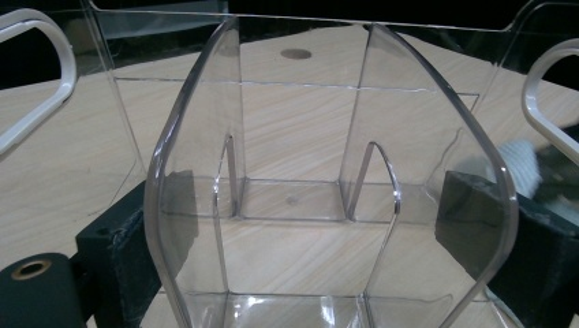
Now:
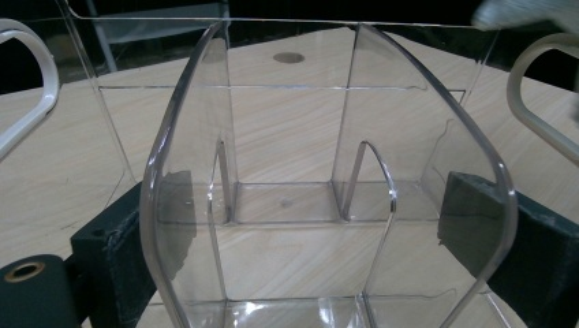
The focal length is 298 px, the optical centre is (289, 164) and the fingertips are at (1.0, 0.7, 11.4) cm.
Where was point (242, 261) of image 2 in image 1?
[246, 256]
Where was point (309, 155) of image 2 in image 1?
[317, 152]
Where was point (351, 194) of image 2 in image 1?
[357, 195]
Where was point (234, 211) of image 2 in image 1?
[240, 205]
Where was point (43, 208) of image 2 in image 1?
[68, 195]
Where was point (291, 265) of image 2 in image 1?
[295, 262]
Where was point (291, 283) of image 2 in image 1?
[294, 280]
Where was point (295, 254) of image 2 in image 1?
[299, 252]
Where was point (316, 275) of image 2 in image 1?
[319, 273]
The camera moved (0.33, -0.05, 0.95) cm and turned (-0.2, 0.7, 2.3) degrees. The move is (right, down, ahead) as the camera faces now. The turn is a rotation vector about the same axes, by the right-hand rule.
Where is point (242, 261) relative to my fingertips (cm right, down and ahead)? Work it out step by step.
In image 1: (246, 256)
Lens distortion: small
Without the rotation = (246, 256) rotated by (0.2, -0.7, -2.3) degrees = (246, 257)
Parallax in x = 246 - 242 = 4 px, too small to triangulate
Depth by eye: about 19.1 cm
Right of the camera = (x - centre x) * depth / focal length = (242 - 289) * 19.1 / 298 = -3.0 cm
Down from the camera = (y - centre y) * depth / focal length = (261 - 164) * 19.1 / 298 = 6.2 cm
Offset = (right, down, depth) - fingertips = (-3.0, 6.2, 19.1) - (1.0, 0.7, 11.4) = (-4.0, 5.5, 7.7) cm
Between the fingers? no
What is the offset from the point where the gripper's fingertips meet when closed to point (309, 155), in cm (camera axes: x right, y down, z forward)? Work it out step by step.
In image 1: (317, 152)
Lens distortion: small
Without the rotation = (317, 152) rotated by (0.2, -0.7, -2.3) degrees = (313, 150)
Parallax in y = 150 - 155 = -5 px, too small to triangulate
Depth by eye: about 26.3 cm
Right of the camera = (x - centre x) * depth / focal length = (309 - 289) * 26.3 / 298 = 1.8 cm
Down from the camera = (y - centre y) * depth / focal length = (155 - 164) * 26.3 / 298 = -0.8 cm
Offset = (right, down, depth) - fingertips = (1.8, -0.8, 26.3) - (1.0, 0.7, 11.4) = (0.8, -1.5, 14.9) cm
Between the fingers? no
